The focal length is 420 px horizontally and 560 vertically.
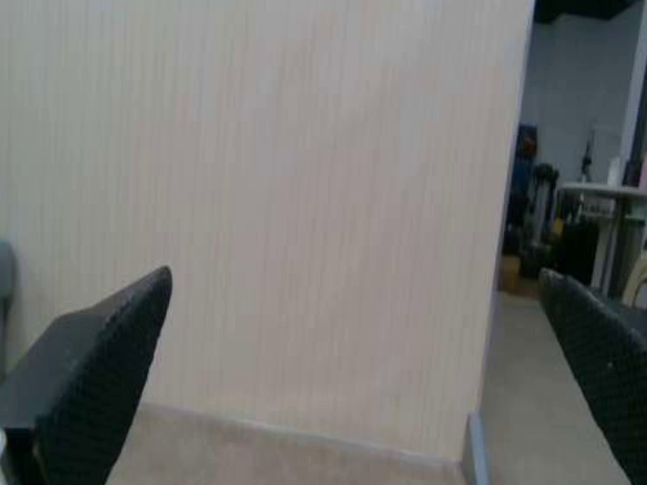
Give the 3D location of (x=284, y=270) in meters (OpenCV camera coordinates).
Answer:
(-0.098, 0.053, 1.062)

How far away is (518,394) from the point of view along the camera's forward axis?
5.390 feet

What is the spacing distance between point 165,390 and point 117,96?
57.2 centimetres

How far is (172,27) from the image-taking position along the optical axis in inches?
39.95

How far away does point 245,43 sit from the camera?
3.321 ft

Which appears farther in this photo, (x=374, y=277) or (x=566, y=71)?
(x=566, y=71)

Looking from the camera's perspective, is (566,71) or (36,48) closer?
(36,48)

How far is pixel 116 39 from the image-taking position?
1022 mm

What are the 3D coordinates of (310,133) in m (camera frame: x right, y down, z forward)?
(-0.032, -0.194, 1.027)

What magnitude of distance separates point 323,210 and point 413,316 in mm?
303

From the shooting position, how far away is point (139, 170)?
104.9 centimetres

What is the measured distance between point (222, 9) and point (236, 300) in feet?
1.723

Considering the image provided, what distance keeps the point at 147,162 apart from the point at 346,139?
492 millimetres

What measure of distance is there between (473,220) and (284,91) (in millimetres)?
512

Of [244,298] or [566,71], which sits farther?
[566,71]

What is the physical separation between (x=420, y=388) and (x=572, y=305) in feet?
3.351

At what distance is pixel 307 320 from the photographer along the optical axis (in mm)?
1073

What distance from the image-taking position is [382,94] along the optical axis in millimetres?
1013

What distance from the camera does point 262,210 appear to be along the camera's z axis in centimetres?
104.9

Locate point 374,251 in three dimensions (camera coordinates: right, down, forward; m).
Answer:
(0.125, 0.017, 1.050)

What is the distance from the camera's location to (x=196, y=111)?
1031mm
